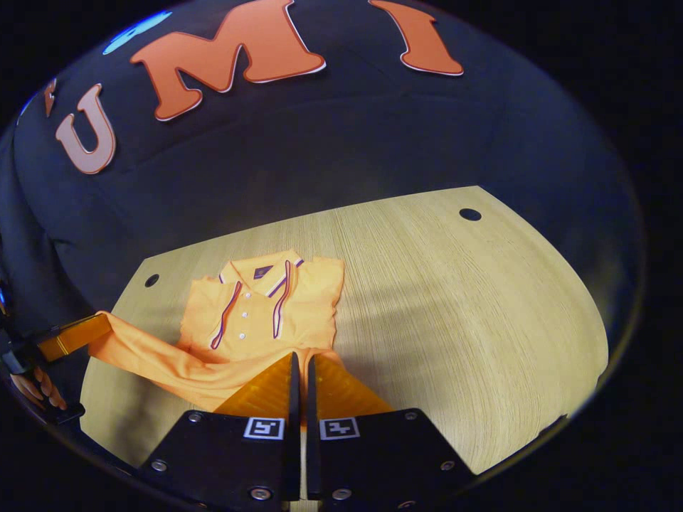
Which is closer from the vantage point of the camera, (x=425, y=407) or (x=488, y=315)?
(x=425, y=407)

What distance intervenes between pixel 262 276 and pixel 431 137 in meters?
0.494

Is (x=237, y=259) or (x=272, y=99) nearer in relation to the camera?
(x=272, y=99)

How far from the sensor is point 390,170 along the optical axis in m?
0.486

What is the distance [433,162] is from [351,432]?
0.574m

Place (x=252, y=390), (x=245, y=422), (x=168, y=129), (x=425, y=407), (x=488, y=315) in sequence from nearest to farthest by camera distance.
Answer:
1. (x=245, y=422)
2. (x=252, y=390)
3. (x=425, y=407)
4. (x=488, y=315)
5. (x=168, y=129)

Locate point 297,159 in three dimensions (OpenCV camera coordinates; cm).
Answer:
(-8.4, -22.7, 42.9)

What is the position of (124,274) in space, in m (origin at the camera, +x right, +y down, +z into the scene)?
(-0.697, 0.066, 0.496)

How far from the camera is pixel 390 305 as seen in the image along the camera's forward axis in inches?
11.92

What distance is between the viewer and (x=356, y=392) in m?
0.095

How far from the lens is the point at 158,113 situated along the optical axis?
254 mm

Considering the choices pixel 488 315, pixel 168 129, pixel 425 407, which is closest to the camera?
pixel 425 407

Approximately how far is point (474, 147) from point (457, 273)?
390 millimetres

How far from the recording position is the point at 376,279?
346 millimetres

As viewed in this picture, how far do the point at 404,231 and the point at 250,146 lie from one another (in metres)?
0.358

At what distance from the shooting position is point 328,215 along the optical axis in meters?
0.529

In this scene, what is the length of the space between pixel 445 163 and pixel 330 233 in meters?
0.350

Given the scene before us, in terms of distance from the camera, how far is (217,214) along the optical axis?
494 millimetres

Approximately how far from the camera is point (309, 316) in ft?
0.967

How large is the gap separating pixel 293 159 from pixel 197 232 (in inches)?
13.41

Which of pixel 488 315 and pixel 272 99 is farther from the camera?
pixel 272 99

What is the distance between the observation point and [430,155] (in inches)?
18.22

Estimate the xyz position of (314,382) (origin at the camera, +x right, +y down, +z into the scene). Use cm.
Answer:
(-1.1, 7.5, 10.3)
